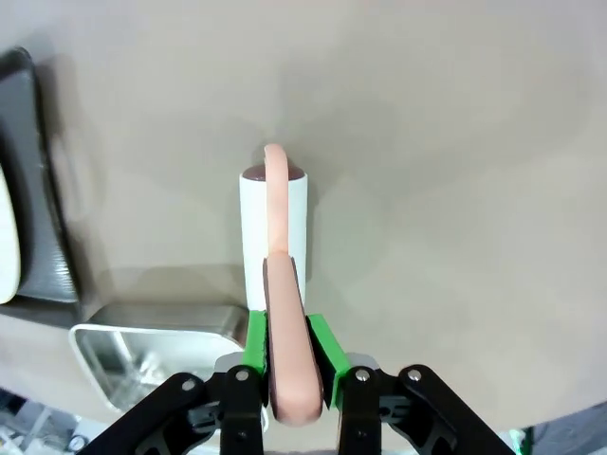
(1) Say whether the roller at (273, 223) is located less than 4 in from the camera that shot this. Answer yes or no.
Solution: no
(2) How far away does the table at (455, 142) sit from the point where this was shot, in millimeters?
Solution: Estimated at 219 mm.
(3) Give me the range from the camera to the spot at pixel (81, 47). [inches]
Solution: The depth is 8 in.
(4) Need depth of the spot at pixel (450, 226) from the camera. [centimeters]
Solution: Close to 24 cm.
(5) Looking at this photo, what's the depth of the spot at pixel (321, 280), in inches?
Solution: I'd estimate 11 in.
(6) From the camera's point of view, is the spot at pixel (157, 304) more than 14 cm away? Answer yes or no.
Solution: yes
